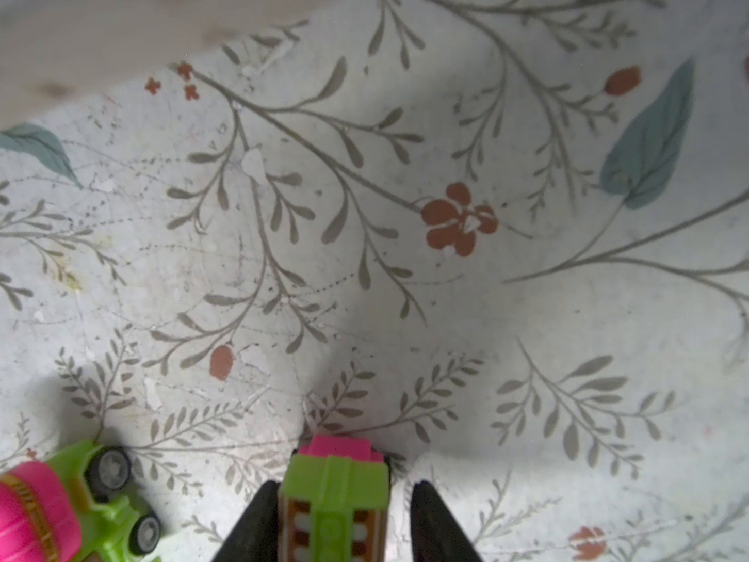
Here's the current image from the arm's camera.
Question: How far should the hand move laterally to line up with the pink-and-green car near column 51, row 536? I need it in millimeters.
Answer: Roughly 77 millimeters to the left.

